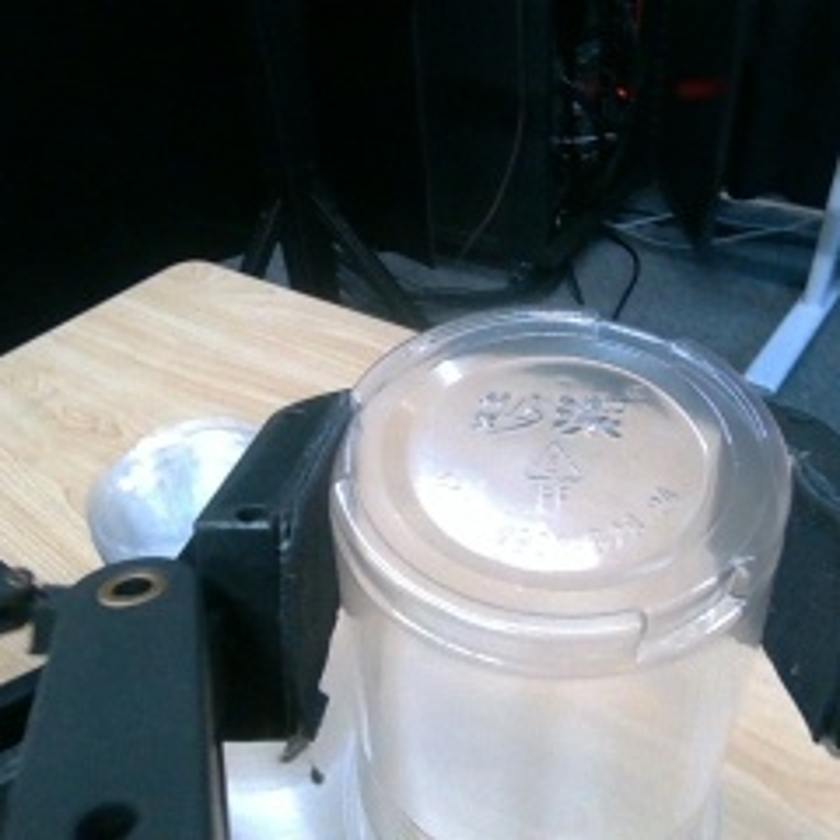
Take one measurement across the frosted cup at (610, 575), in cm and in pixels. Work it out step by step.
Physical span ≈ 4.4 cm
Endpoints: (341, 575), (771, 575)
Span in pixels = 771 - 341 = 430 px
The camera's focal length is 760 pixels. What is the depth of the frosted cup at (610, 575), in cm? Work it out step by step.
Distance from the camera = focal length × physical span / span in pixels = 760 × 4.4 / 430 = 7.8 cm
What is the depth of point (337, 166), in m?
1.594
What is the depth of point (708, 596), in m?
0.074
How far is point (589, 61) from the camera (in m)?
1.843
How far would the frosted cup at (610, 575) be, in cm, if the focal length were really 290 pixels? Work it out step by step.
Distance from the camera = focal length × physical span / span in pixels = 290 × 4.4 / 430 = 3.0 cm
